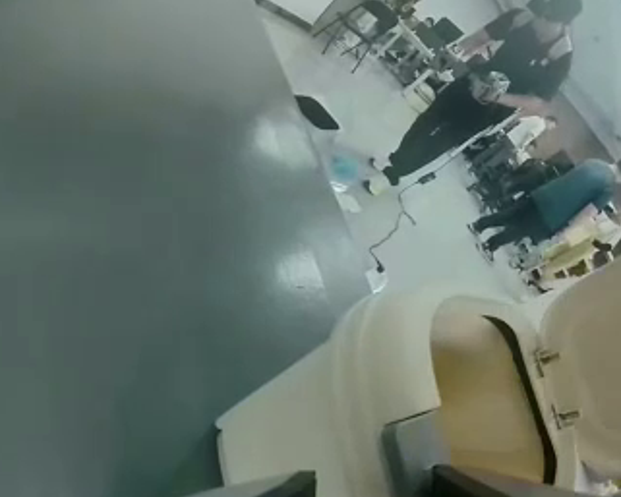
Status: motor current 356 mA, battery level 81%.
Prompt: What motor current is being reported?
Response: The motor current is reported as 356 mA.

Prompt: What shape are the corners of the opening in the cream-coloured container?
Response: Rounded

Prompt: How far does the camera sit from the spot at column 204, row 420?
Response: 15.3 inches

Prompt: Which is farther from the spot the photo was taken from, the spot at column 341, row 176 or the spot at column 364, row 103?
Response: The spot at column 364, row 103

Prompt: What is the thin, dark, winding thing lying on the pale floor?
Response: It looks like an electrical cable.

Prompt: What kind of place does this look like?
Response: A cluttered indoor workspace

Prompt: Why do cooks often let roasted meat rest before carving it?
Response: Resting helps the meat hold on to its juices when it is cut.

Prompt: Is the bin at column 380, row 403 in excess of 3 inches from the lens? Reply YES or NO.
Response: YES

